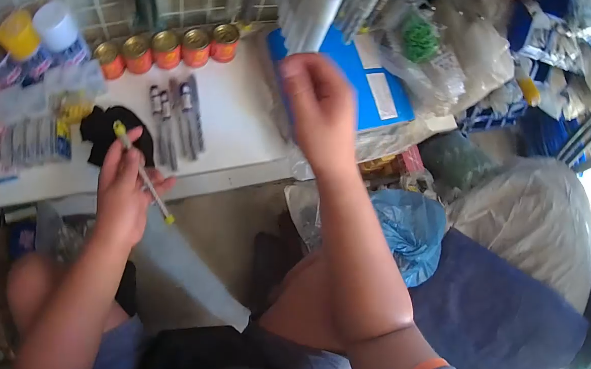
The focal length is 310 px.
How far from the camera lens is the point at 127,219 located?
0.343 meters

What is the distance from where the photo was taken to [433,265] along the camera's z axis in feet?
2.353

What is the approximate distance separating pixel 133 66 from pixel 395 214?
64.7 cm

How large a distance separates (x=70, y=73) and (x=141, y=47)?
0.478 ft

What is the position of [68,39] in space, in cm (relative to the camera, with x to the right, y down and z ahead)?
(-33.6, -22.2, 34.1)

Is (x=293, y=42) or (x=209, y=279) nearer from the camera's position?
(x=293, y=42)

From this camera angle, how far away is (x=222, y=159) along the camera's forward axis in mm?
548

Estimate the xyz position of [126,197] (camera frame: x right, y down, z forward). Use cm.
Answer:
(-20.5, 1.8, 34.2)

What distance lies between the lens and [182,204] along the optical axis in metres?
0.863

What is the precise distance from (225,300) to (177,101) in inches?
22.04

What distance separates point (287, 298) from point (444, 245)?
1.724 feet

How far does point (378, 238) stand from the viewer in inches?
13.95

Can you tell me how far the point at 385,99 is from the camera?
0.608 meters

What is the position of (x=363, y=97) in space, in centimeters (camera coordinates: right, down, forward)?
(13.7, -16.6, 58.8)

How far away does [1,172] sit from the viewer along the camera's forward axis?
0.393 m

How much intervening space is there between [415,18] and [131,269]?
3.063ft

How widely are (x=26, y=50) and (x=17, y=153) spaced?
0.614 feet

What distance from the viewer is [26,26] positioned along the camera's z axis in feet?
0.940

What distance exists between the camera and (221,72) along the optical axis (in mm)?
581
